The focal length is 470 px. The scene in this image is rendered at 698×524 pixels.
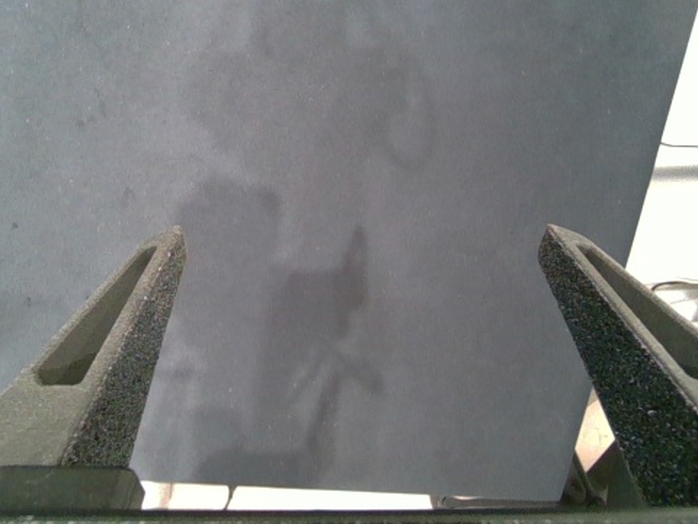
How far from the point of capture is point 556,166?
1.147 ft

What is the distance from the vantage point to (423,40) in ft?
1.014

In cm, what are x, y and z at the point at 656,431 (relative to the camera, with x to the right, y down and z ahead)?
(5.3, 2.9, 8.4)

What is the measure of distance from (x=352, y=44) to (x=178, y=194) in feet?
0.473

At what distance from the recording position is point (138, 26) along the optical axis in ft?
0.863

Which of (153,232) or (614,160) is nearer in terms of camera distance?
(153,232)

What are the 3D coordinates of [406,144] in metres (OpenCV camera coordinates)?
(0.038, -0.078, 0.318)

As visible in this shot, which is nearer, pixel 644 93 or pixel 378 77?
pixel 378 77

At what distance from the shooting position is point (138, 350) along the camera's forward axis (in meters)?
0.090

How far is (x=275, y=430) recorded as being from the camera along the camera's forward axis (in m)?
0.328

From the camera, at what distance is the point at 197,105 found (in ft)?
0.914

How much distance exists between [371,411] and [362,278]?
0.325 ft

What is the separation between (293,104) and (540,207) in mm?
193

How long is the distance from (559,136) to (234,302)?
0.256 meters

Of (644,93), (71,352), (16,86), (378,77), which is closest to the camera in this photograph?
(71,352)

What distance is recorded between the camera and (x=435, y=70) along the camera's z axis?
314 mm

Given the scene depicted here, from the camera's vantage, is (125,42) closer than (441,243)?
Yes

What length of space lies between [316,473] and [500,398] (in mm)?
152

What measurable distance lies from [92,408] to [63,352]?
0.016 metres

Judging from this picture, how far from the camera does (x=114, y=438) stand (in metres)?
0.079

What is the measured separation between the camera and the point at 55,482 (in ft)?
0.191

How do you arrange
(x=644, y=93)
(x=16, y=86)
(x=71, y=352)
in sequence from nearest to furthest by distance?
(x=71, y=352)
(x=16, y=86)
(x=644, y=93)

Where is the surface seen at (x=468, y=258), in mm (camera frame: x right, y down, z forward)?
(85, -3, 344)
